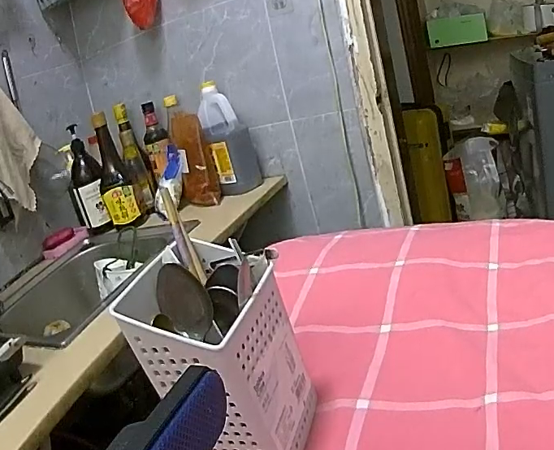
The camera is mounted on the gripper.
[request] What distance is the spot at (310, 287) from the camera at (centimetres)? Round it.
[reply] roughly 58 centimetres
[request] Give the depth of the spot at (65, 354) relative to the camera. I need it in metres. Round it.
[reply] roughly 0.64 metres
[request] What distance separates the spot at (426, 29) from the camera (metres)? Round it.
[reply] roughly 2.02 metres
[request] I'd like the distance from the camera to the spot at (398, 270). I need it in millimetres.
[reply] roughly 551 millimetres
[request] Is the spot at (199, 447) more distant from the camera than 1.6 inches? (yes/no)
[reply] yes
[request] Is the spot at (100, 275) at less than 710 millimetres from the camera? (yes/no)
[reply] no
